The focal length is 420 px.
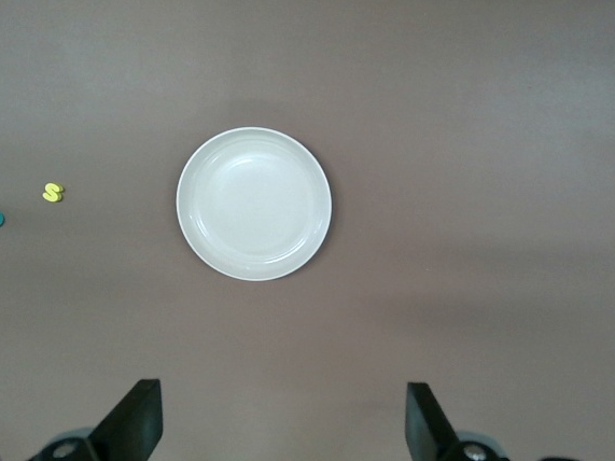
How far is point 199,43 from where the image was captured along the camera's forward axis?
520 mm

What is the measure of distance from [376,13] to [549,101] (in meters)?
0.244

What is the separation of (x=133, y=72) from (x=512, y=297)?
0.586 m

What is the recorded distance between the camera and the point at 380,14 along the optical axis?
1.660 ft

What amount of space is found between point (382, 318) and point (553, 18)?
43.4 cm

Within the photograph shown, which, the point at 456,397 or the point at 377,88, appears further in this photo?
the point at 456,397

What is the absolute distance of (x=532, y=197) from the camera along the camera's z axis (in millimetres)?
544

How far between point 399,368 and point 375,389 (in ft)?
0.155

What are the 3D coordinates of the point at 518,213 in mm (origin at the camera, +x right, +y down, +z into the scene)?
(282, -22, 549)

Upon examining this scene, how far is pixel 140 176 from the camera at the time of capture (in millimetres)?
557

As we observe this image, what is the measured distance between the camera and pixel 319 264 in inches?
22.55

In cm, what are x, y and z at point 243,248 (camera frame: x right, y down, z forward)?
(-8.6, 2.4, 56.8)

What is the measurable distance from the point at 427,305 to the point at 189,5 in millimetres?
494

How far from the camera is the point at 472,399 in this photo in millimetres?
603

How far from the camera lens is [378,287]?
0.576 metres

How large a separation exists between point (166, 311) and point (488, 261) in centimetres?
45.6

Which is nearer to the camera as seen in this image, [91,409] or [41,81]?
[41,81]

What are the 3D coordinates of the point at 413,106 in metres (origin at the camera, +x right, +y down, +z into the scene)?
(0.133, -0.157, 0.526)

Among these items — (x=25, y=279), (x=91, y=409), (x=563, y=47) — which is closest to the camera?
(x=563, y=47)

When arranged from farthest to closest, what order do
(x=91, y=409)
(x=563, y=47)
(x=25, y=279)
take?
1. (x=91, y=409)
2. (x=25, y=279)
3. (x=563, y=47)

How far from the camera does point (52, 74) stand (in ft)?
1.748

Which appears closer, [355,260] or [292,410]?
[355,260]

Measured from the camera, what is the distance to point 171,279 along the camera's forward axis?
58.5 cm
